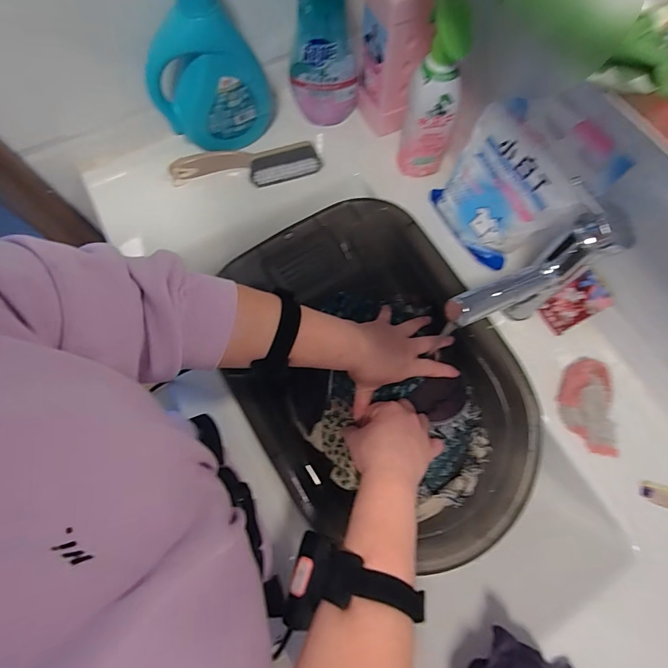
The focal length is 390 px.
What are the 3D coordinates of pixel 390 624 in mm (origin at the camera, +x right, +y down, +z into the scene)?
(42, 205, 288)

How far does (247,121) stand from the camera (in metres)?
0.56

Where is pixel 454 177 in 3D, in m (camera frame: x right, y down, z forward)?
(0.166, -0.215, 0.509)

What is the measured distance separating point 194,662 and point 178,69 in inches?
22.34

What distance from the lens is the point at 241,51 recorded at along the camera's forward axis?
1.572 feet

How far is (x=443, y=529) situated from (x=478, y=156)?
47.5cm

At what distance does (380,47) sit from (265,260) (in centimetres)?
31.9

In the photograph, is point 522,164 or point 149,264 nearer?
point 149,264

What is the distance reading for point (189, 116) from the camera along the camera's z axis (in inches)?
20.82

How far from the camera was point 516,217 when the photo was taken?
458 mm

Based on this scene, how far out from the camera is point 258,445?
0.49 meters

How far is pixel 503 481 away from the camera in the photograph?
0.51 meters

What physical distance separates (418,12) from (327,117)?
201 millimetres

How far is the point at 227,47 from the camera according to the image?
467 millimetres

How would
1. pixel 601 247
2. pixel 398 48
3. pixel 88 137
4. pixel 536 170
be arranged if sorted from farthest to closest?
1. pixel 88 137
2. pixel 398 48
3. pixel 536 170
4. pixel 601 247

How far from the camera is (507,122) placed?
424 millimetres

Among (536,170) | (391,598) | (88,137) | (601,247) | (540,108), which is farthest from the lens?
(88,137)

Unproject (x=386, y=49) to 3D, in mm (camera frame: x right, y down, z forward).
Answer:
(69, -373, 482)

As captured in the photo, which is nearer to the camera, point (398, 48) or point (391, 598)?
point (391, 598)

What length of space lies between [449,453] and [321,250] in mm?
323

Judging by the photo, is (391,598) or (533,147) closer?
(391,598)

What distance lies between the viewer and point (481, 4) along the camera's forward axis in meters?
0.38

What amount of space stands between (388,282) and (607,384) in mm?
305
